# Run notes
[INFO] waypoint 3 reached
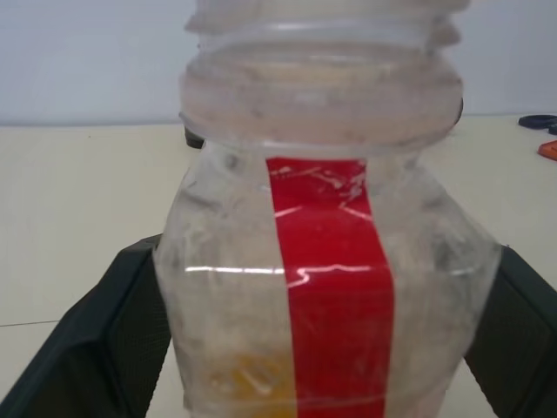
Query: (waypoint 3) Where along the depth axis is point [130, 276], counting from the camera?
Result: 67 millimeters.
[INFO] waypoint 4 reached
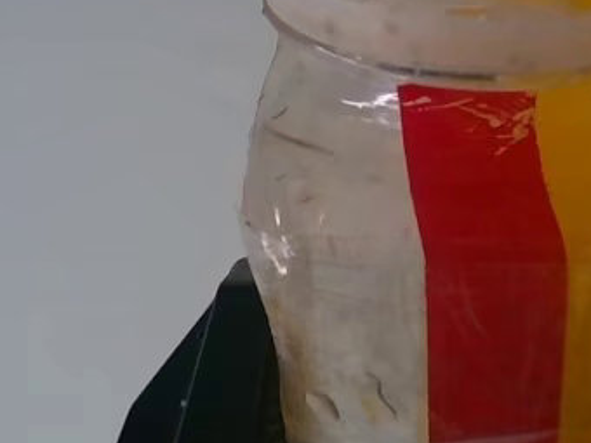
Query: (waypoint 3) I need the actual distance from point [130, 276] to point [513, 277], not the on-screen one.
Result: 77 millimeters.
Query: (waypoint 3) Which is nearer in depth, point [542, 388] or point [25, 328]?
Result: Point [542, 388].
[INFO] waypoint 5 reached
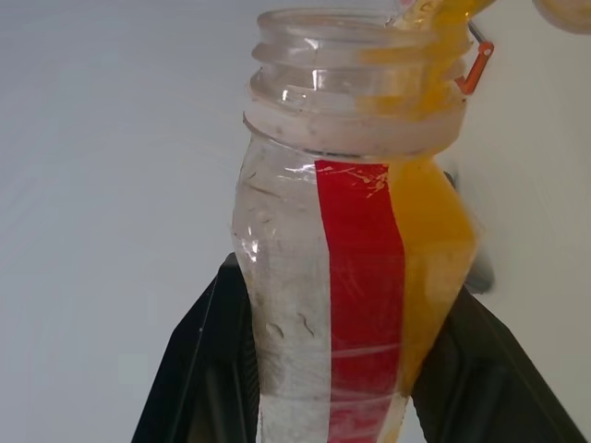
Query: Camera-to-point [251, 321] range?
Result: 72 millimeters.
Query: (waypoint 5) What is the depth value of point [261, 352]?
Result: 73 millimeters.
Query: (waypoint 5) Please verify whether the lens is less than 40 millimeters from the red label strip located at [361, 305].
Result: No.
